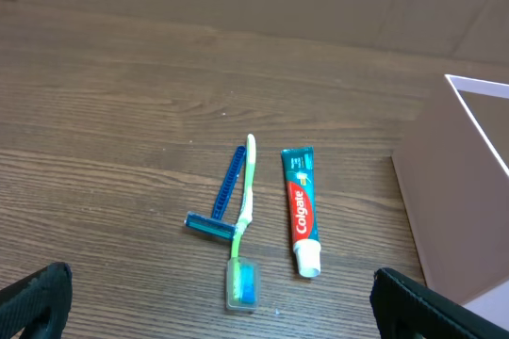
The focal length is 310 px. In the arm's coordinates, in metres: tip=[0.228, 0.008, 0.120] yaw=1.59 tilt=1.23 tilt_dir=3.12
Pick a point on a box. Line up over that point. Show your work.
Box: at (459, 155)
Going straight down, the gripper lands: below the image
Error right in the image ≈ 0.190 m
Error up in the image ≈ 0.131 m
Image right, in the arm's axes = (cos(yaw), sin(yaw)) = (cos(1.59), sin(1.59)) = (-0.019, 1.000)
Image up, in the arm's axes = (-sin(yaw), cos(yaw)) = (-1.000, -0.019)
Move = error right × image right + error up × image up = 0.190 × (-0.019, 1.000) + 0.131 × (-1.000, -0.019) = (-0.135, 0.188) m
New position = tip + move = (0.228, 0.008) + (-0.135, 0.188) = (0.093, 0.196) m
Distance to move = √((-0.135)² + 0.188²) = 0.231 m
Lined up before the move (within 0.02 m)? 0.231 ≥ 0.02, so no
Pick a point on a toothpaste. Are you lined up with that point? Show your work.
Toothpaste: at (297, 158)
Going straight down, the gripper lands: below the image
Error right in the image ≈ 0.089 m
Error up in the image ≈ 0.187 m
Image right, in the arm's axes = (cos(yaw), sin(yaw)) = (cos(1.59), sin(1.59)) = (-0.019, 1.000)
Image up, in the arm's axes = (-sin(yaw), cos(yaw)) = (-1.000, -0.019)
Move = error right × image right + error up × image up = 0.089 × (-0.019, 1.000) + 0.187 × (-1.000, -0.019) = (-0.189, 0.085) m
New position = tip + move = (0.228, 0.008) + (-0.189, 0.085) = (0.039, 0.093) m
Distance to move = √((-0.189)² + 0.085²) = 0.207 m
Lined up (within 0.02 m)? 0.207 ≥ 0.02, so no
